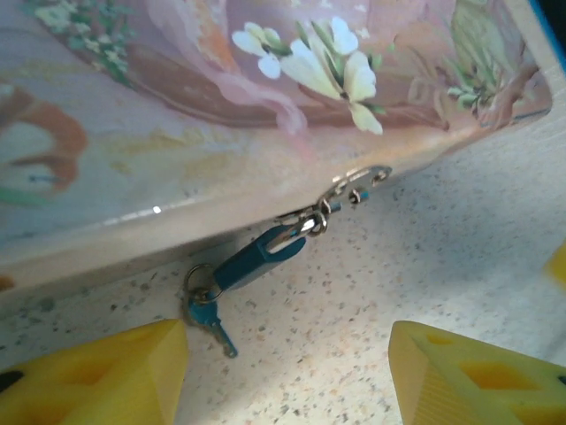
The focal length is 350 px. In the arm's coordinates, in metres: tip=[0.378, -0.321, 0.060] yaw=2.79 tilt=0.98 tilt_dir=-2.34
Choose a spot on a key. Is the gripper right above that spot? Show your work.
Key: pixel (212, 320)
Spot straight below the gripper: (225, 342)
Error right in the image ≈ -0.006 m
Error up in the image ≈ 0.008 m
Image right, in the arm's axes = (cos(yaw), sin(yaw)) = (cos(2.79), sin(2.79)) = (-0.939, 0.344)
Image up, in the arm's axes = (-sin(yaw), cos(yaw)) = (-0.344, -0.939)
Move = error right × image right + error up × image up = -0.006 × (-0.939, 0.344) + 0.008 × (-0.344, -0.939) = (0.003, -0.010) m
Target = tip + move = (0.378, -0.321) + (0.003, -0.010) = (0.381, -0.331) m
Distance to move = √(0.003² + (-0.010)²) = 0.010 m
Lined up (within 0.02 m)? 0.010 < 0.02, so yes
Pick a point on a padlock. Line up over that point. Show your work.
Padlock: pixel (256, 258)
Spot straight below the gripper: (225, 342)
Error right in the image ≈ -0.006 m, after correcting for the viewing angle (in raw pixels, the point is right of the landing spot)
Error up in the image ≈ 0.023 m
Image right, in the arm's axes = (cos(yaw), sin(yaw)) = (cos(2.79), sin(2.79)) = (-0.939, 0.344)
Image up, in the arm's axes = (-sin(yaw), cos(yaw)) = (-0.344, -0.939)
Move = error right × image right + error up × image up = -0.006 × (-0.939, 0.344) + 0.023 × (-0.344, -0.939) = (-0.002, -0.024) m
Target = tip + move = (0.378, -0.321) + (-0.002, -0.024) = (0.376, -0.345) m
Distance to move = √((-0.002)² + (-0.024)²) = 0.024 m
Already lined up (within 0.02 m)? 0.024 ≥ 0.02, so no
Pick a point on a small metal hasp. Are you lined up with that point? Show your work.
Small metal hasp: pixel (358, 181)
Spot straight below the gripper: (225, 342)
Error right in the image ≈ -0.002 m
Error up in the image ≈ 0.032 m
Image right, in the arm's axes = (cos(yaw), sin(yaw)) = (cos(2.79), sin(2.79)) = (-0.939, 0.344)
Image up, in the arm's axes = (-sin(yaw), cos(yaw)) = (-0.344, -0.939)
Move = error right × image right + error up × image up = -0.002 × (-0.939, 0.344) + 0.032 × (-0.344, -0.939) = (-0.009, -0.031) m
Target = tip + move = (0.378, -0.321) + (-0.009, -0.031) = (0.369, -0.352) m
Distance to move = √((-0.009)² + (-0.031)²) = 0.032 m
Lined up (within 0.02 m)? 0.032 ≥ 0.02, so no
